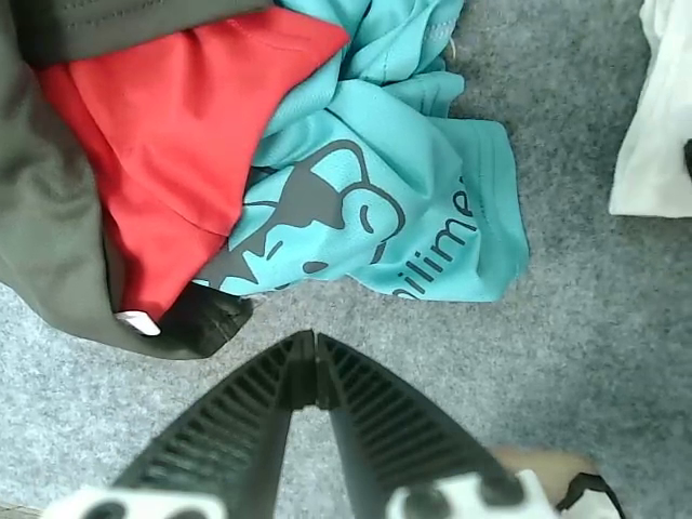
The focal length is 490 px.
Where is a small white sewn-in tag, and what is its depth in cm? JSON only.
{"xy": [136, 321], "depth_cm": 19.2}
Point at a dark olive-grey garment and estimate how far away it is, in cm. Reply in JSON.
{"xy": [48, 250], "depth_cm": 18.2}
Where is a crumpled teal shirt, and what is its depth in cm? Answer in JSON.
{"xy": [373, 189], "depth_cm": 17.8}
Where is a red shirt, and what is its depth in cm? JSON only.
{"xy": [163, 130], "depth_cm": 17.8}
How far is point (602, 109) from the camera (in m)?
0.212
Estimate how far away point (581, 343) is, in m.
0.231
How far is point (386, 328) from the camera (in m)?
0.240
